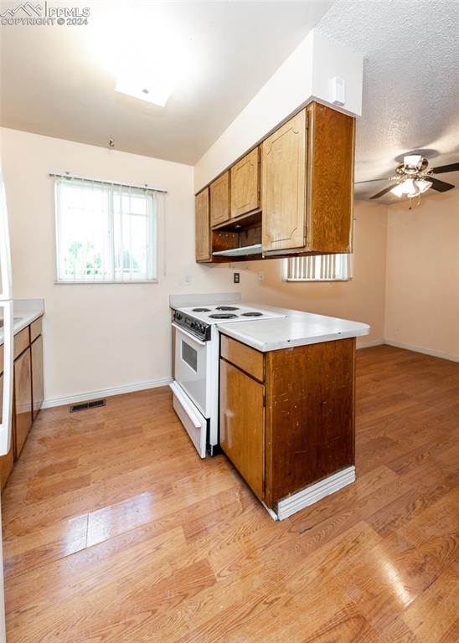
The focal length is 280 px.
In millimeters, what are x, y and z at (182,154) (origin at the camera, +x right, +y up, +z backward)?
(-466, 1646, -2729)

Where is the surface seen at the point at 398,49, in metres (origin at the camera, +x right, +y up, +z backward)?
(0.91, 1.47, -1.50)

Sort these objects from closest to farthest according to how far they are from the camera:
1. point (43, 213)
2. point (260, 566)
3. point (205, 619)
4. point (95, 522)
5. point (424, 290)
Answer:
1. point (205, 619)
2. point (260, 566)
3. point (95, 522)
4. point (43, 213)
5. point (424, 290)

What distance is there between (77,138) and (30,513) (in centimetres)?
281

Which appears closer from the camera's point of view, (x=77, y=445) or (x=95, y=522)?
(x=95, y=522)

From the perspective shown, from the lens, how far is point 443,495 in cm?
159

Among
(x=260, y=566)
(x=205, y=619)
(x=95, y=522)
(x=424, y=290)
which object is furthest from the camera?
(x=424, y=290)

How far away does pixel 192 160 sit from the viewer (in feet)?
9.41

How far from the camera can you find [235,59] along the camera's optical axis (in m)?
1.58

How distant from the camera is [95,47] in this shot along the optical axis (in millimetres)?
1492

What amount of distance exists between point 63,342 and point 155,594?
7.14ft

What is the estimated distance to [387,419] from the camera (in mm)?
2410

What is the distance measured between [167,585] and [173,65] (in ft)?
8.59

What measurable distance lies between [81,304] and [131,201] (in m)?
1.13

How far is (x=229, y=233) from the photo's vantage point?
2.88 m

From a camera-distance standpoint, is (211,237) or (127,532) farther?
(211,237)

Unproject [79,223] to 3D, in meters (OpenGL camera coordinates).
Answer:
(-1.38, 0.91, -2.56)

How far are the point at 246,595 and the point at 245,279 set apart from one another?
280 cm

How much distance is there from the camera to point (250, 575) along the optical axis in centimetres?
116

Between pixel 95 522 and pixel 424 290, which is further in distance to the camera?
pixel 424 290

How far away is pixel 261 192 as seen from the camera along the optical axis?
1865mm

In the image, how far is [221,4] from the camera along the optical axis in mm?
1272

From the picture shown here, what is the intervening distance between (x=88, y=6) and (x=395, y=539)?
2.89 meters
